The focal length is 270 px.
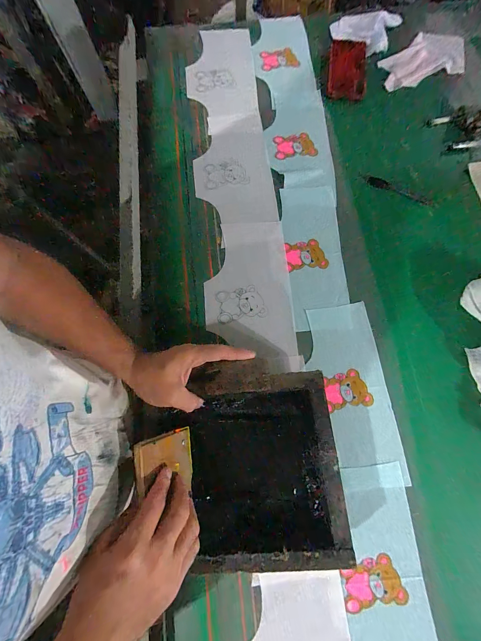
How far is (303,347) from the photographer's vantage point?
45.8 centimetres

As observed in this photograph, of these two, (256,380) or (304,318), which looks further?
(304,318)

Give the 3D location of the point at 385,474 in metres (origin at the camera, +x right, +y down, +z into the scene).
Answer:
(0.219, 0.233, 0.410)

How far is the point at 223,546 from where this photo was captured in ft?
1.150

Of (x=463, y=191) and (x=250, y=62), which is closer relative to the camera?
(x=463, y=191)

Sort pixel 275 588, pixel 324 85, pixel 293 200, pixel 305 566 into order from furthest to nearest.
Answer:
pixel 324 85 → pixel 293 200 → pixel 275 588 → pixel 305 566

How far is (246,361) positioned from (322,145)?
1.636ft

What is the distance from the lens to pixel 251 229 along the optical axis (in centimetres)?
51.7

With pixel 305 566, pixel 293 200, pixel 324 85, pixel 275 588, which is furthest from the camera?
pixel 324 85

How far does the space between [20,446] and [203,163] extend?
1.786 feet

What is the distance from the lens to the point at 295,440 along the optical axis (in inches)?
15.34

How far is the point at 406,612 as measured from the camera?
36.5cm

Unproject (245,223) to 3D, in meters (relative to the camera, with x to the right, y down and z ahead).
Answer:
(0.010, -0.187, 0.521)

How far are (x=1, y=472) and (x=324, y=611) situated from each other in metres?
0.444

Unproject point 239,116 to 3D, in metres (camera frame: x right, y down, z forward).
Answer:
(-0.001, -0.450, 0.596)

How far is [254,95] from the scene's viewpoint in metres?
0.597

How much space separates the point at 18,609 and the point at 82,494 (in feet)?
0.265

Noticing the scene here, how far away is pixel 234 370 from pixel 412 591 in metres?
0.392

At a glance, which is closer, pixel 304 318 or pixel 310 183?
pixel 304 318

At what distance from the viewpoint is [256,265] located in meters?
0.499

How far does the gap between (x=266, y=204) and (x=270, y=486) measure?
0.482m

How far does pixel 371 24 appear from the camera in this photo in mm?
625

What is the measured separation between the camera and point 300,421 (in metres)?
0.395
